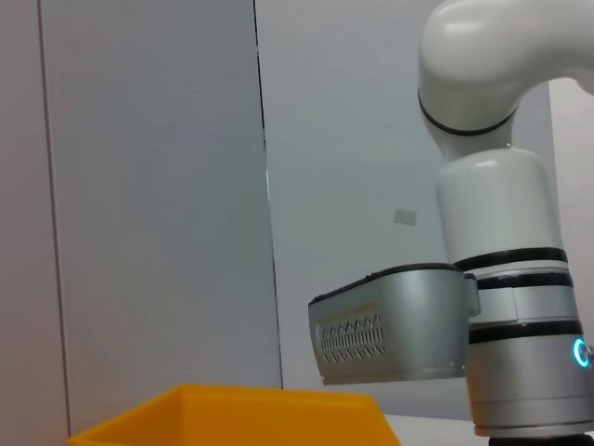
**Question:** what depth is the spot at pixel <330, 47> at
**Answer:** About 84.9 cm from the camera.

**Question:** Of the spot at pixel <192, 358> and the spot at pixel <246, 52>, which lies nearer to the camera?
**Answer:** The spot at pixel <192, 358> is closest.

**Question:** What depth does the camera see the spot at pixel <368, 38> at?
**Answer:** Close to 83.5 cm.

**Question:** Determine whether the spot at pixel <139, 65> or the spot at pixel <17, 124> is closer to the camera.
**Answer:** the spot at pixel <17, 124>

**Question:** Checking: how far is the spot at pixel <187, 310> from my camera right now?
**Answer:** 64.7 cm from the camera.

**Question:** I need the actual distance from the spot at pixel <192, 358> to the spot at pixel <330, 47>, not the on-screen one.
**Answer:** They're about 49.5 cm apart.

